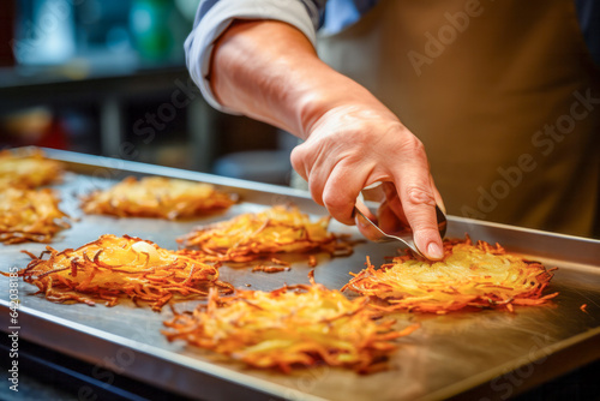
Query: I'm curious how long the fried potato pancake at (291, 328) is.
(A) 14 centimetres (B) 29 centimetres
Result: (A) 14 centimetres
